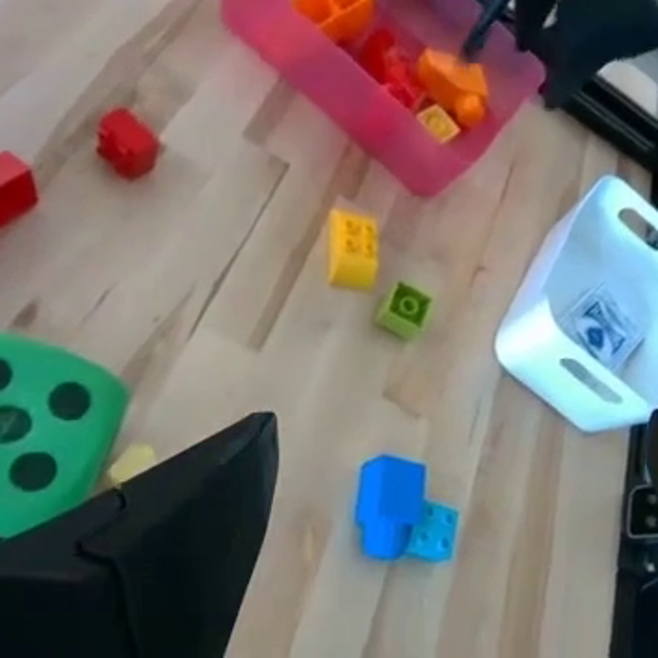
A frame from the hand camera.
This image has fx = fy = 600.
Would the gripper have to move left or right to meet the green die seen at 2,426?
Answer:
left
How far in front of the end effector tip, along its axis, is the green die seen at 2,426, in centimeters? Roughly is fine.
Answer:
12 centimeters
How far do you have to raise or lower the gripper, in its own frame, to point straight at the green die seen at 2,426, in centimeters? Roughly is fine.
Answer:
down: 7 centimeters
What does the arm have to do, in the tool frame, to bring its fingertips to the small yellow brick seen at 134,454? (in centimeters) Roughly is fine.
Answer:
left: 16 centimeters, down: 11 centimeters, forward: 17 centimeters
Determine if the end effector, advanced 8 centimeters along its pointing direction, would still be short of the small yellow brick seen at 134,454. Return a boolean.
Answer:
true
